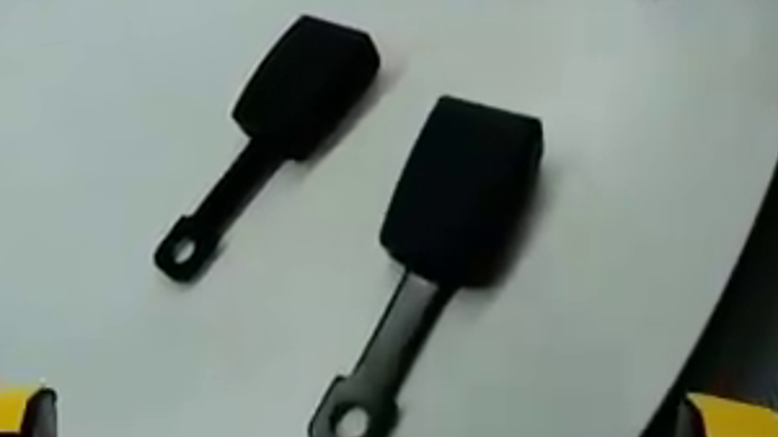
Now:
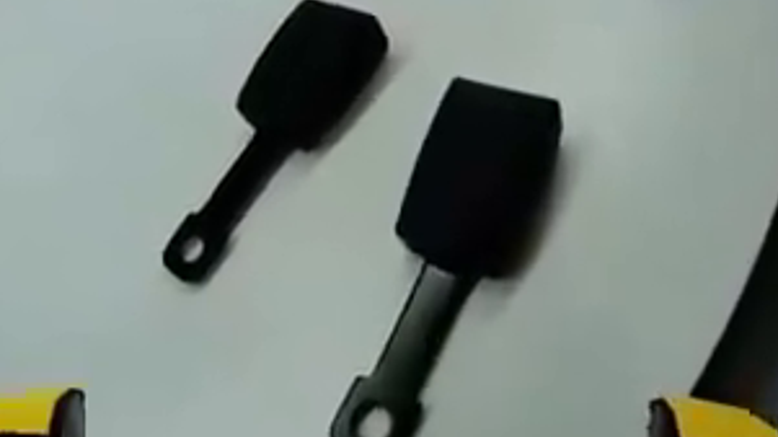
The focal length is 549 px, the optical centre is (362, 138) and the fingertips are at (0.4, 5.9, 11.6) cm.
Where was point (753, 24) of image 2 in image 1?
[737, 52]
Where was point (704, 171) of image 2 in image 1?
[682, 191]
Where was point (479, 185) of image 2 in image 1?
[460, 197]
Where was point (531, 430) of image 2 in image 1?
[503, 434]
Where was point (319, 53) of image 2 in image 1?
[313, 68]
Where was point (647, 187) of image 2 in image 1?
[625, 204]
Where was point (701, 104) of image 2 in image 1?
[682, 127]
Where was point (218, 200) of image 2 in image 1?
[210, 204]
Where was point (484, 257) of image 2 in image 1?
[464, 267]
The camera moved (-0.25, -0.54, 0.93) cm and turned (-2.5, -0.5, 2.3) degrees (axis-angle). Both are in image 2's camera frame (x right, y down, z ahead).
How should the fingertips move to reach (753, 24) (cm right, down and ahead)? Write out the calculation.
Same point in image 1: (737, 52)
Lens distortion: too large to triangulate
Depth ≈ 23.0 cm
Right of the camera ≈ 20.4 cm
Down from the camera ≈ -6.0 cm
Offset = (right, down, depth) − fingertips = (20.4, -6.0, 23.0) − (0.4, 5.9, 11.6) = (20.0, -11.9, 11.4) cm
Would the fingertips close on that exact spot? no
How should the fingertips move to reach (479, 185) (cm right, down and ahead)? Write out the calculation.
Same point in image 1: (460, 197)
Lens distortion: small
With the camera's turn undone = (460, 197) rotated by (2.5, 0.5, -2.3) degrees = (466, 169)
Shift in y = 169 − 185 = -16 px
Pixels from centre = 169 − 138 = 31 px
Depth = (focal length × move down − pixels from centre × move ahead) / shift = (549 × (-0.54) − 31 × 0.93) / (-16) = (-296.46 − 28.83) / (-16) = -325.29 / (-16) = 20.3 cm
Right of the camera = (x − centre x) × depth / focal length = (479 − 362) × 20.3 / 549 = 4.3 cm
Down from the camera = (y − centre y) × depth / focal length = (185 − 138) × 20.3 / 549 = 1.7 cm
Offset = (right, down, depth) − fingertips = (4.3, 1.7, 20.3) − (0.4, 5.9, 11.6) = (3.9, -4.2, 8.7) cm
Would the fingertips close on that exact spot? no
